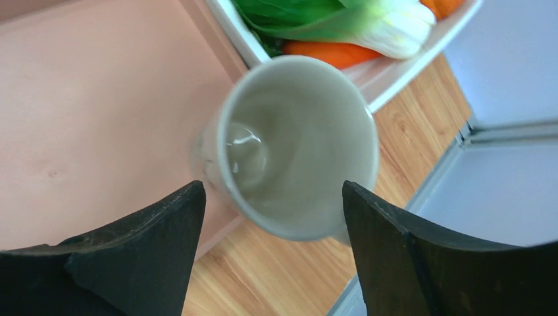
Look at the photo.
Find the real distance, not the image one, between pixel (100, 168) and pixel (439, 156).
about 0.442 m
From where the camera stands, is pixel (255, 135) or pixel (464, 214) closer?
pixel (255, 135)
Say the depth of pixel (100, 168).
about 0.219 m
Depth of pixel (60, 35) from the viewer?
about 0.210 m
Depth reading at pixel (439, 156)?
about 0.431 m
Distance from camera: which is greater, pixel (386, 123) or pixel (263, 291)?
pixel (386, 123)
